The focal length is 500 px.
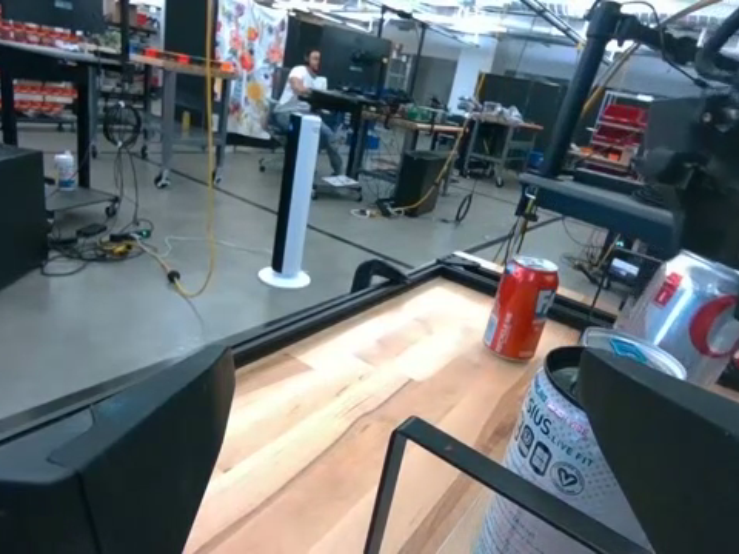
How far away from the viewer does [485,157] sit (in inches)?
192.92

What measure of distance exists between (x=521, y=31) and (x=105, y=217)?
3.93 meters

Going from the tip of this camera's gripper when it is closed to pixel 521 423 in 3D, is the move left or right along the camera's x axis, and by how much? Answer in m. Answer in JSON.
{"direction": "right", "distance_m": 0.047}

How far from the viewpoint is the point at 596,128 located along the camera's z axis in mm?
4444

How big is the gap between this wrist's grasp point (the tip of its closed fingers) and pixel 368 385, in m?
0.41

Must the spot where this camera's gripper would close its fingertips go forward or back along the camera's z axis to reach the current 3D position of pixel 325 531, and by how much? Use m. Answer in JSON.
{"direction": "forward", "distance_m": 0.224}

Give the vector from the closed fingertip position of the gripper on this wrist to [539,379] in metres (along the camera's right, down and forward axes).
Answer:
(0.052, 0.016, 0.068)

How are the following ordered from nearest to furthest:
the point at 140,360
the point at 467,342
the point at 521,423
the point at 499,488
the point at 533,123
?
1. the point at 499,488
2. the point at 521,423
3. the point at 467,342
4. the point at 140,360
5. the point at 533,123

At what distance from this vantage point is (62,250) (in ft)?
8.01

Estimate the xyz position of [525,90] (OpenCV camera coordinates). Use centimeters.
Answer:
(146.1, -175.1, 468.5)

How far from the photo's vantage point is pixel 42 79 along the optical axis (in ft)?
8.89

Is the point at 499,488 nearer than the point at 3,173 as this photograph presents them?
Yes

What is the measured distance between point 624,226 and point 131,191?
10.895 ft

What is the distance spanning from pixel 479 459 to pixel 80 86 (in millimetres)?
3462

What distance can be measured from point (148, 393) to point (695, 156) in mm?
379

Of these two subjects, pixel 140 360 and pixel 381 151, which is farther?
pixel 381 151

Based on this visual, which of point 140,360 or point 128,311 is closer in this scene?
point 140,360

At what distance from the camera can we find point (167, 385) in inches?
3.21

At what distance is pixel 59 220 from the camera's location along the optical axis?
8.845 ft

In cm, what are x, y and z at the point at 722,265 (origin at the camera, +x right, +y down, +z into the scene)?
(25.3, -0.8, 35.6)

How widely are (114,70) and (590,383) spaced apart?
3588mm

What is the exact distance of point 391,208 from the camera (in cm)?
408.7

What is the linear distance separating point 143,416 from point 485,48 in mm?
5329

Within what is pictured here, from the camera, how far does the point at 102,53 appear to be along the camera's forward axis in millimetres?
2982

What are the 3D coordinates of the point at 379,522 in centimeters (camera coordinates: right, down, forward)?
(0.4, 9.1, 18.2)

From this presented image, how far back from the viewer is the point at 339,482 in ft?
1.24

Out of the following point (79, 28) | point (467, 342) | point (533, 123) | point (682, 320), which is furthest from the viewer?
point (533, 123)
